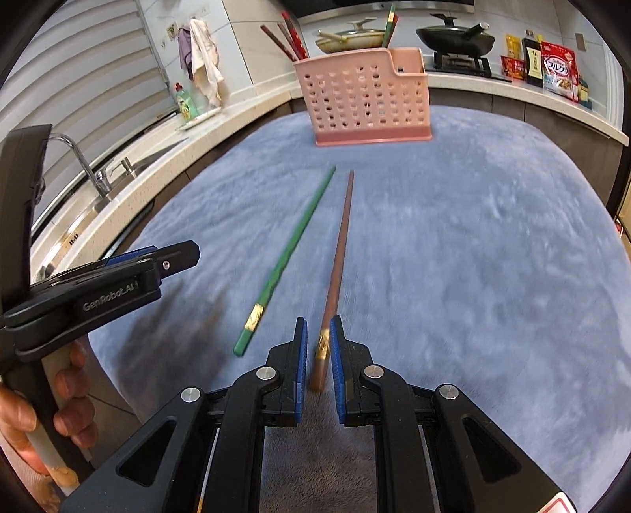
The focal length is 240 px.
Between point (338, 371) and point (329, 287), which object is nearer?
point (338, 371)

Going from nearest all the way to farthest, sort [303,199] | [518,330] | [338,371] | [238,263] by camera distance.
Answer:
[338,371], [518,330], [238,263], [303,199]

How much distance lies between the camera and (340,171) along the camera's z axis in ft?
0.94

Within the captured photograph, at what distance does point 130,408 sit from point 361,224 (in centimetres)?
27.0

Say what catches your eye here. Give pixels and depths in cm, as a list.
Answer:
- pink perforated plastic utensil holder [364,98]: 27.9 cm
- long brown wooden chopstick [342,236]: 20.7 cm
- blue fleece-covered table [493,256]: 15.7 cm

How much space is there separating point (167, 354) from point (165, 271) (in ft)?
0.28

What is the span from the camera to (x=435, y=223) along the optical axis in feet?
0.64

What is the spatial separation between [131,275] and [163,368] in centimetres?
12.0

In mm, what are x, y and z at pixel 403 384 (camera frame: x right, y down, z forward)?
(28, 39, 70)

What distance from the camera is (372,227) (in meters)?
0.21

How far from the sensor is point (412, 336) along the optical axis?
0.14m

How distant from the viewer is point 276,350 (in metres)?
0.10

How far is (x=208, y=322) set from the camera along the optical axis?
0.597 feet

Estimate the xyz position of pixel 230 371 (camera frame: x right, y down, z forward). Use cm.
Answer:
(-6.0, 7.3, 15.0)

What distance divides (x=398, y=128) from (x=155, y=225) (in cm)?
40.4

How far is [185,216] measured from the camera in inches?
12.44

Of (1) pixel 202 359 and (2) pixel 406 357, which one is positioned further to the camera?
(1) pixel 202 359

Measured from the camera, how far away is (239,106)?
67.9cm
